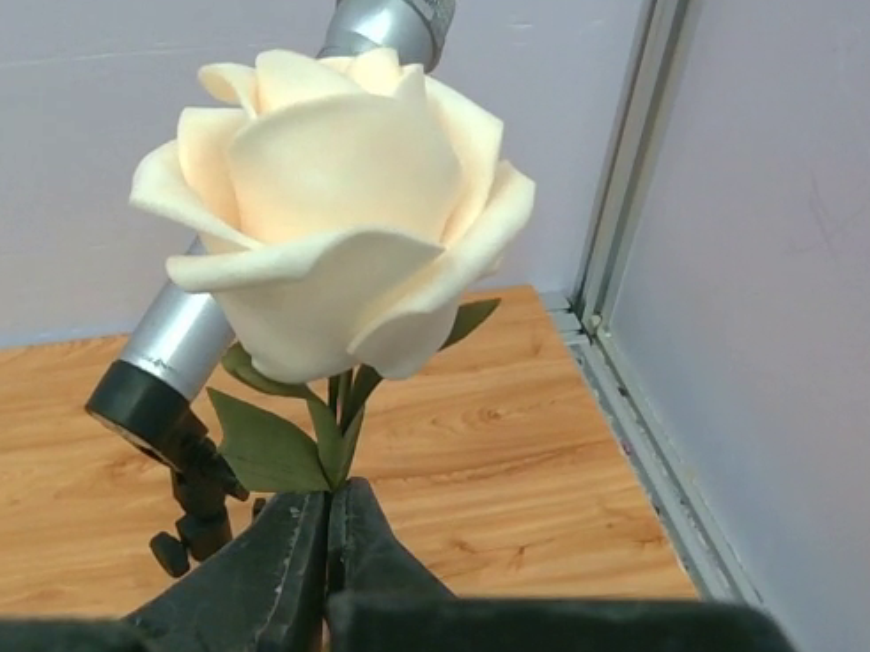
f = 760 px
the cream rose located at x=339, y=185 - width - 42 mm
